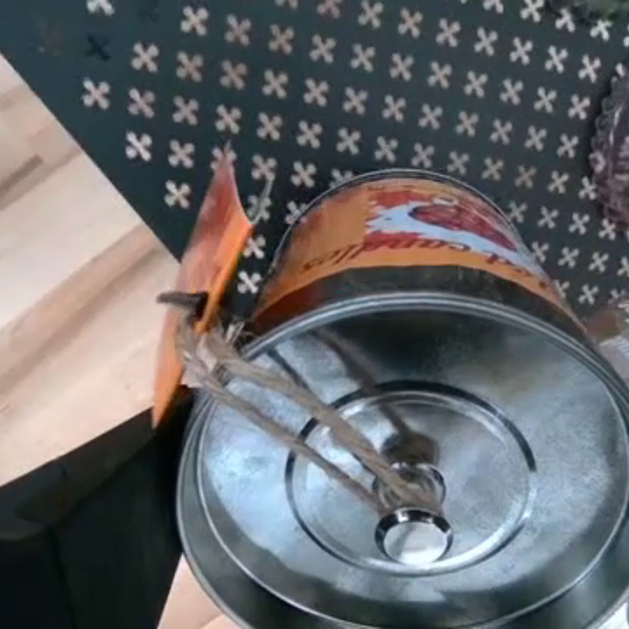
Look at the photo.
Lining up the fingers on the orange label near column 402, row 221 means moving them 1 mm left and 36 mm up.
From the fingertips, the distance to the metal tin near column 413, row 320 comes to 36 mm.
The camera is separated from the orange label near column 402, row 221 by 107 mm.
